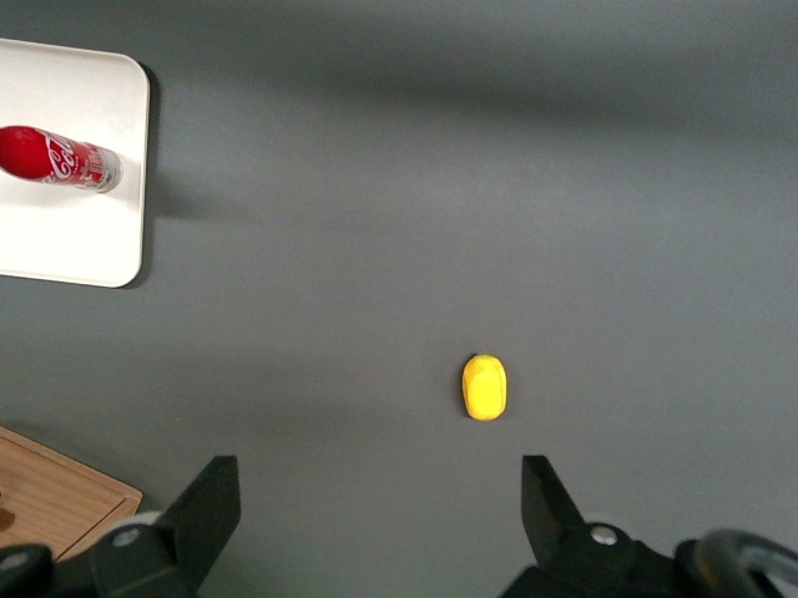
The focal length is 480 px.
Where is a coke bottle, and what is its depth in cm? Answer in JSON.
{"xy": [34, 155], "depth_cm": 43.7}
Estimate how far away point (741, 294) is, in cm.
58.9
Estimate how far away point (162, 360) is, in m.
0.588
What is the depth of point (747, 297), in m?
0.590
